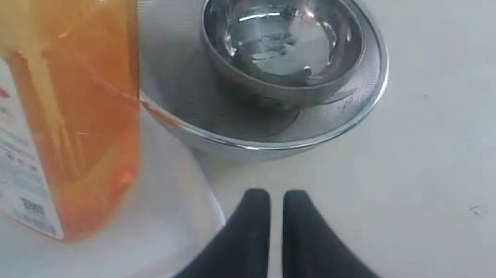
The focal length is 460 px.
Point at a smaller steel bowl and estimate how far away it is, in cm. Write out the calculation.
Location: (284, 40)
Edge pixels: (202, 40), (364, 40)
Span in the image = 364 - 202 = 162 px
Real span ≈ 13.7 cm
Depth = focal length * real span / span in the image = 460 * 13.7 / 162 = 38.9 cm
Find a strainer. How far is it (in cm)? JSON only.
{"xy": [184, 94], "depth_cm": 40.2}
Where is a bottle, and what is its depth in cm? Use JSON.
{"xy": [62, 57], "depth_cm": 19.3}
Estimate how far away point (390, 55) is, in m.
0.499
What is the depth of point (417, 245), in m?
0.368
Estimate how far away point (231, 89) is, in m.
0.377
